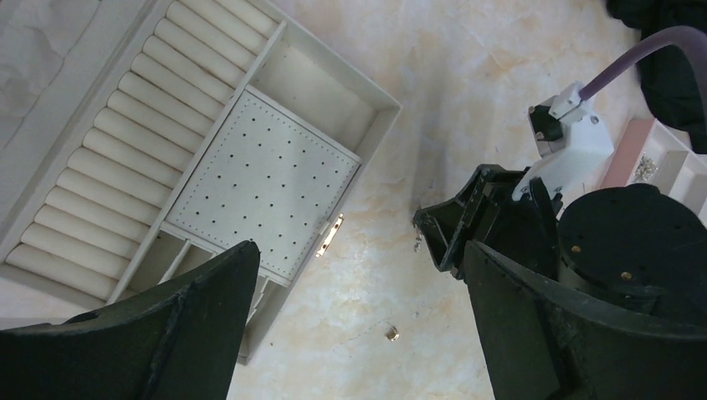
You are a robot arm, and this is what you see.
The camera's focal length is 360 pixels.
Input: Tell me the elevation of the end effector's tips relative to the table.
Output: 7.8 inches
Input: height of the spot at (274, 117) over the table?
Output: 3.0 inches
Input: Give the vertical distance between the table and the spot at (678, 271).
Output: 9.7 inches
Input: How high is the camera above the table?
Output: 13.2 inches
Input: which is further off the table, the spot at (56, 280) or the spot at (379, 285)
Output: The spot at (56, 280)
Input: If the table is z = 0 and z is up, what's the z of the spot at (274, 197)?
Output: 3.0 inches
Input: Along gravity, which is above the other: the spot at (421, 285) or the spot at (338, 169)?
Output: The spot at (338, 169)
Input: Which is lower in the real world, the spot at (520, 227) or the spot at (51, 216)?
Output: The spot at (51, 216)
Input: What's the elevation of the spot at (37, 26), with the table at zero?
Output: 3.2 inches
